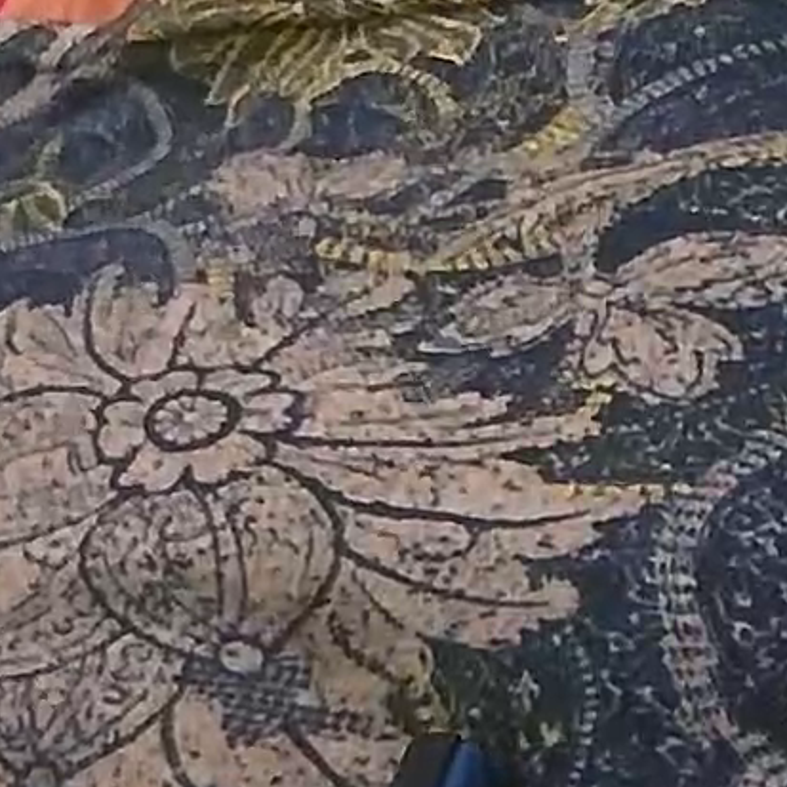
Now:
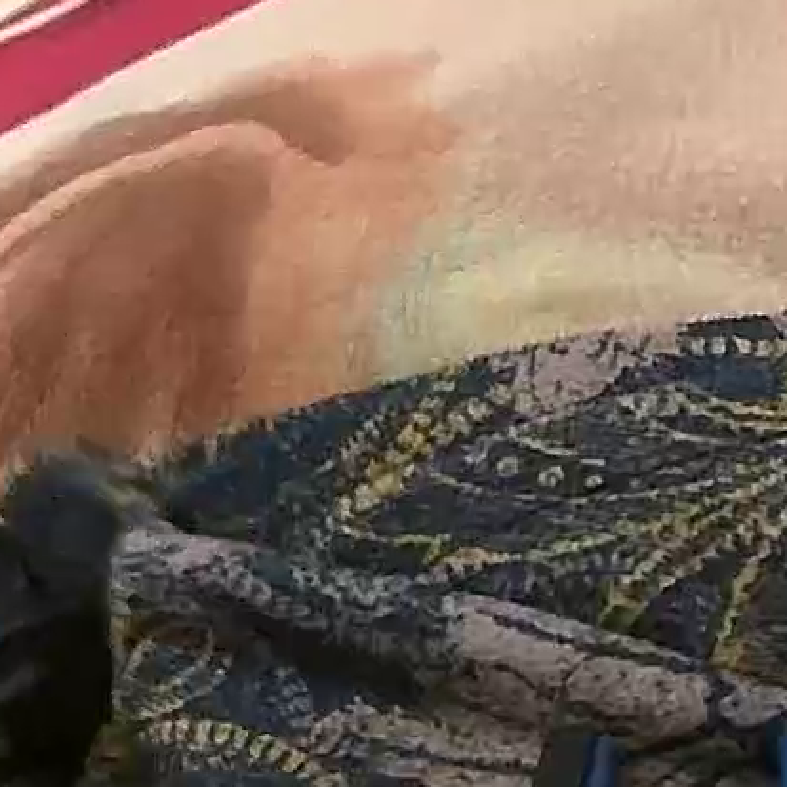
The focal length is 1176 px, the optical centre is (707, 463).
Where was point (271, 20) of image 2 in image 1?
out of view
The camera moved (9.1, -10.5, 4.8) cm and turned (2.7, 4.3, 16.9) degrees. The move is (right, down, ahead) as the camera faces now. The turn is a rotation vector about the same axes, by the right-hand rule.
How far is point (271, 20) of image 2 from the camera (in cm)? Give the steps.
Same point in image 1: out of view, so can't triangulate
Estimated depth ~ 21.4 cm
